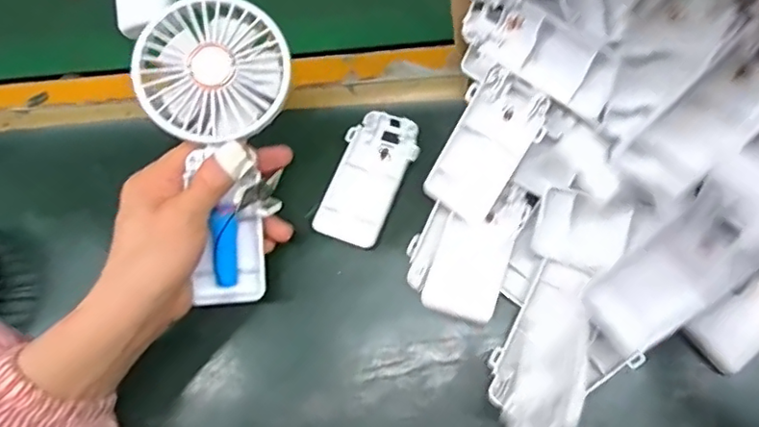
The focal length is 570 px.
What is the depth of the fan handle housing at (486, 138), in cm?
36.0
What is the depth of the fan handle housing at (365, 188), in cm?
39.7
